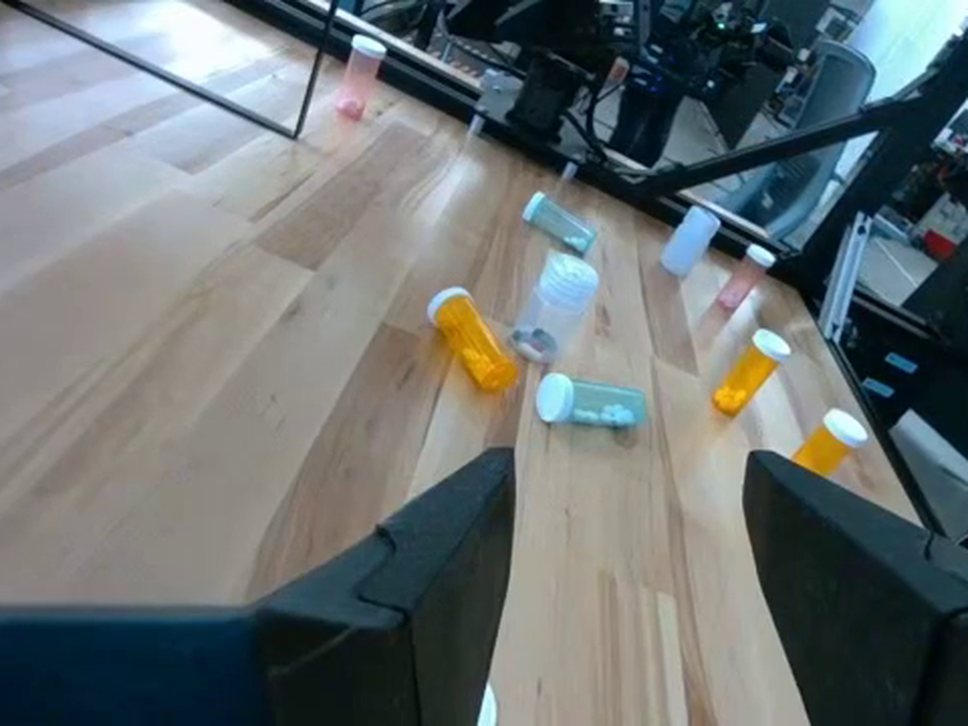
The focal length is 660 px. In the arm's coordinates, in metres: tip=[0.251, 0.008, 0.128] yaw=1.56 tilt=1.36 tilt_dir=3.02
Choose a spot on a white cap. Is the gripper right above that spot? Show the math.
White cap: at (553, 400)
Spot straight below the gripper: below the image
Offset right in the image ≈ 0.038 m
Offset up in the image ≈ 0.210 m
Image right, in the arm's axes = (cos(yaw), sin(yaw)) = (cos(1.56), sin(1.56)) = (0.011, 1.000)
Image up, in the arm's axes = (-sin(yaw), cos(yaw)) = (-1.000, 0.011)
Move = offset right · image right + offset up · image up = 0.038 · (0.011, 1.000) + 0.210 · (-1.000, 0.011) = (-0.210, 0.040) m
Goal = tip + move = (0.251, 0.008) + (-0.210, 0.040) = (0.041, 0.048) m
Length of the move = √((-0.210)² + 0.040²) = 0.214 m
Lined up (within 0.02 m)? 0.214 ≥ 0.02, so no
